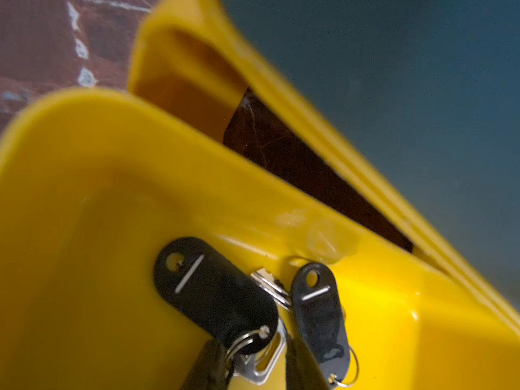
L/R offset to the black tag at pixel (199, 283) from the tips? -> 2.0 cm left
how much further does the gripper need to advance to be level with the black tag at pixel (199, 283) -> 1.3 cm
